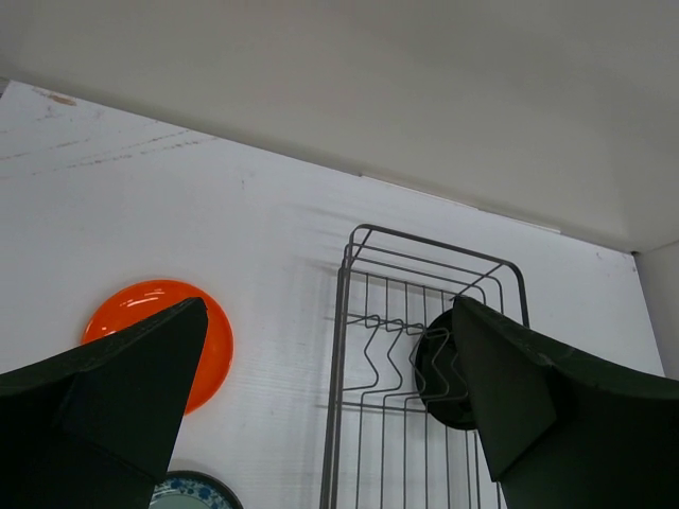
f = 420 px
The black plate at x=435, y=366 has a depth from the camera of 544 millimetres.
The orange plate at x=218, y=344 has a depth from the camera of 477 millimetres.
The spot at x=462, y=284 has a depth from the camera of 650 millimetres.
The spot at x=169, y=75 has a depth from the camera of 502 millimetres.
